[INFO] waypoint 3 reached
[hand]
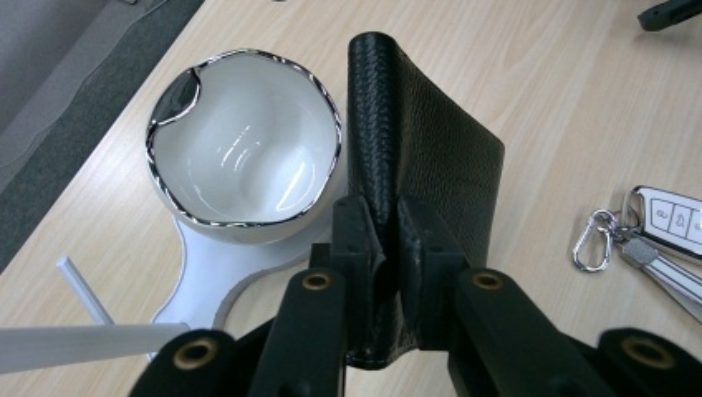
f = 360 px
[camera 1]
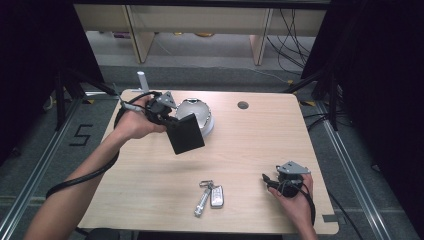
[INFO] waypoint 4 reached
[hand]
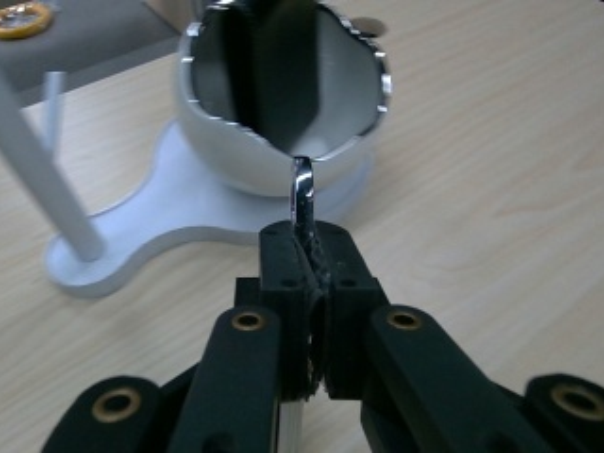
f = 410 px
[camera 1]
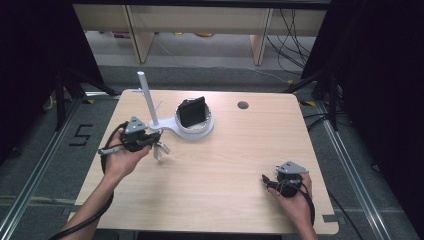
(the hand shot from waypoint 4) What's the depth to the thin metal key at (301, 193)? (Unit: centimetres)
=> 10.9
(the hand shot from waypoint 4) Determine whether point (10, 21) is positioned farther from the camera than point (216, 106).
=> Yes.
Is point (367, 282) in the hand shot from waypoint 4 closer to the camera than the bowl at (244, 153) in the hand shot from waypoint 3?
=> Yes.
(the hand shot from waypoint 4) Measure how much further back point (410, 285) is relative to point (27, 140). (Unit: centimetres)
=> 8.2
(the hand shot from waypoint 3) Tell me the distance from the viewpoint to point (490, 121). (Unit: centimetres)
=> 31.0
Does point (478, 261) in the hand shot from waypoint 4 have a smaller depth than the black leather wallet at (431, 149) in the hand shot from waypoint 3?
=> No.
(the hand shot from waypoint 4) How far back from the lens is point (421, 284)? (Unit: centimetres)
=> 26.3
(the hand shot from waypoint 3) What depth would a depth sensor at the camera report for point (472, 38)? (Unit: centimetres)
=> 34.1
